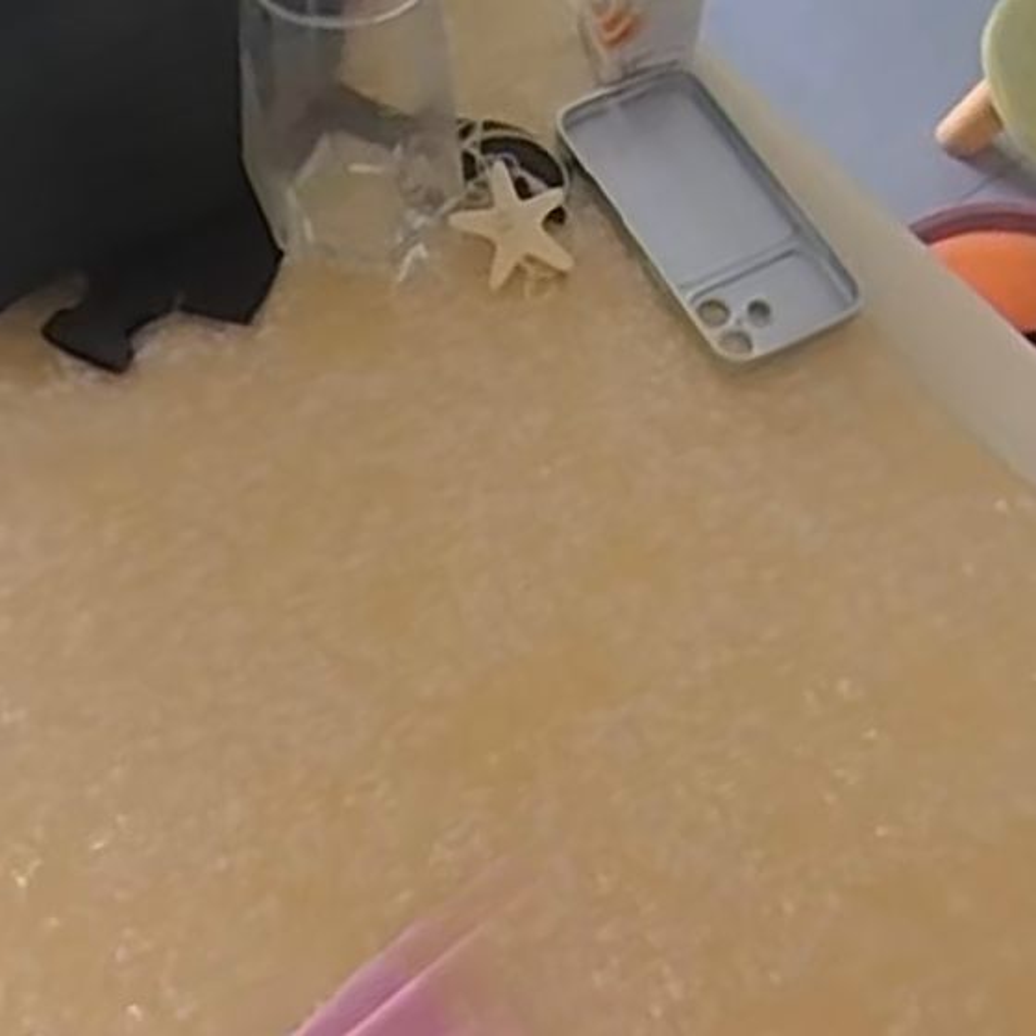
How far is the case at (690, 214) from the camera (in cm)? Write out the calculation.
Edge pixels: (611, 84), (802, 341)
Real span ≈ 14.1 cm
Span in pixels = sqrt((802 - 611)^2 + (341 - 84)^2) = 320 px
Focal length ≈ 1420 px
Distance from the camera = focal length * real span / span in pixels = 1420 * 14.1 / 320 = 62.6 cm
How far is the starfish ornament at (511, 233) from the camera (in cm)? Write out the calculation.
Edge pixels: (495, 160), (495, 291)
Real span ≈ 5.7 cm
Span in pixels = 291 - 160 = 131 px
Distance from the camera = focal length * real span / span in pixels = 1420 * 5.7 / 131 = 61.8 cm
